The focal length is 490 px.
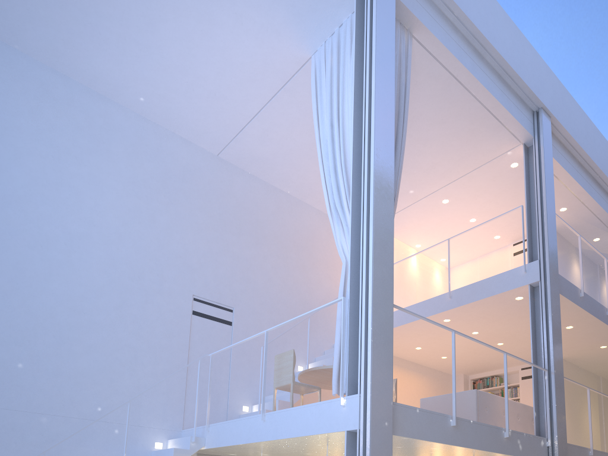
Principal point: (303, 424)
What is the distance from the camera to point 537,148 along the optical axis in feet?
12.2

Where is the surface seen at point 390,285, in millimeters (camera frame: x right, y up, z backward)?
(416, 667, -2351)

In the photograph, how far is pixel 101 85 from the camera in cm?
343

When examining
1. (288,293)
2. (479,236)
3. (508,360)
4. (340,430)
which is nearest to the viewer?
(340,430)

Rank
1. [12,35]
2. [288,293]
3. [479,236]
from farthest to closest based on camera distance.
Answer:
[479,236], [288,293], [12,35]

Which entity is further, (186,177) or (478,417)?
(186,177)

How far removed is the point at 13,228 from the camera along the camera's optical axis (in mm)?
3053

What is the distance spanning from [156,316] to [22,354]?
946mm

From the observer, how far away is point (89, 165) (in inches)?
134

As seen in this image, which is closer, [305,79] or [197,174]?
[305,79]

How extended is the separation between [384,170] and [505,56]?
6.20 feet

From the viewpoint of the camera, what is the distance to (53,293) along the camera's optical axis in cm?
316

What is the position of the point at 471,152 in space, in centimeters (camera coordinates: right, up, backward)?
(135, 220, -395)

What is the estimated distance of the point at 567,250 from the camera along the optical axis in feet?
16.9

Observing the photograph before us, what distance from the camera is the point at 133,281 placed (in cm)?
351

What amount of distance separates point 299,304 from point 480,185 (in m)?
1.92

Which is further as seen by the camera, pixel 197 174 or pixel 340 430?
pixel 197 174

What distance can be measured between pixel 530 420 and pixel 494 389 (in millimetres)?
2104

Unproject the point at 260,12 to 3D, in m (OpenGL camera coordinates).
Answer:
(-0.26, 2.43, -2.88)

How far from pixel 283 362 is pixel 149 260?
1449mm

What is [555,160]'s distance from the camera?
400cm

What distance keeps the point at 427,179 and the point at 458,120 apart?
0.68m

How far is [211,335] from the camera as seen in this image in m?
3.89
